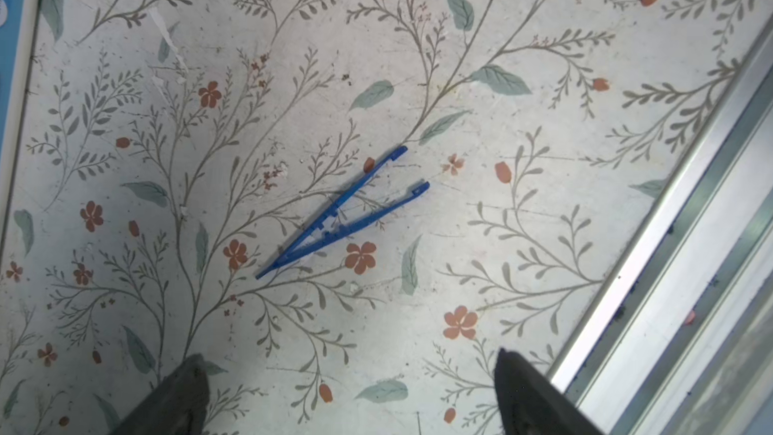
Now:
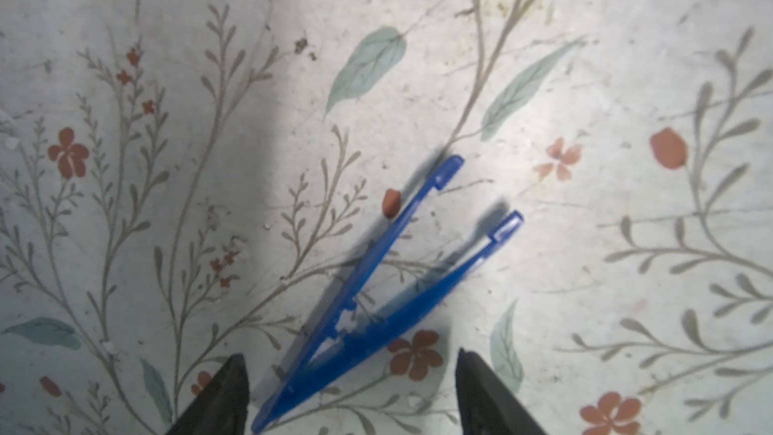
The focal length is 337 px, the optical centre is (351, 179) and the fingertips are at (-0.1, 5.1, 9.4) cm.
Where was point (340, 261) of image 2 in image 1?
[334, 190]
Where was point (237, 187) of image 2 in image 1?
[292, 136]
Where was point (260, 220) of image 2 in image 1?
[299, 156]
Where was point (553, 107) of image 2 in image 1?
[454, 138]
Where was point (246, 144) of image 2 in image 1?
[304, 115]
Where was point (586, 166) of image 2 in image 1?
[465, 171]
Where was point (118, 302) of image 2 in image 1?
[201, 183]
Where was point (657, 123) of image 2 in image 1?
[498, 158]
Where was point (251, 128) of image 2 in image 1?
[310, 108]
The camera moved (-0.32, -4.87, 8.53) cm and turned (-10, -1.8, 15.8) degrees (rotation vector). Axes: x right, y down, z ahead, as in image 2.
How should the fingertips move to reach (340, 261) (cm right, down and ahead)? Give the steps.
In image 1: (334, 190)
Lens distortion: small
With the camera's turn undone = (334, 190) rotated by (10, 1.8, -15.8) degrees = (340, 134)
Disparity in y = 134 − 261 = -127 px
Pixels from centre = 134 − 179 = -45 px
Depth = (focal length × move down − pixels from centre × move ahead) ÷ disparity = (337 × (-4.87) − (-45) × 8.53) ÷ (-127) = (-1641.19 − (-383.85)) ÷ (-127) = -1257.34 ÷ (-127) = 9.9 cm
Right of the camera ≈ -0.3 cm
Down from the camera ≈ 2.2 cm
From the fingertips = (right, down, depth) − fingertips = (-0.3, 2.2, 9.9) − (-0.1, 5.1, 9.4) = (-0.2, -2.9, 0.5) cm
Between the fingers? no
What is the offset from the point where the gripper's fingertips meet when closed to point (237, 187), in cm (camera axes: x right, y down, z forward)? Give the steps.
In image 1: (292, 136)
Lens distortion: small
With the camera's turn undone = (292, 136) rotated by (10, 1.8, -15.8) degrees = (283, 93)
Disparity in y = 93 − 187 = -94 px
Pixels from centre = 93 − 179 = -86 px
Depth = (focal length × move down − pixels from centre × move ahead) ÷ disparity = (337 × (-4.87) − (-86) × 8.53) ÷ (-94) = (-1641.19 − (-733.58)) ÷ (-94) = -907.61 ÷ (-94) = 9.7 cm
Right of the camera = (x − centre x) × depth ÷ focal length = (237 − 351) × 9.7 ÷ 337 = -3.3 cm
Down from the camera = (y − centre y) × depth ÷ focal length = (187 − 179) × 9.7 ÷ 337 = 0.2 cm
From the fingertips = (right, down, depth) − fingertips = (-3.3, 0.2, 9.7) − (-0.1, 5.1, 9.4) = (-3.2, -4.9, 0.3) cm
Between the fingers? no
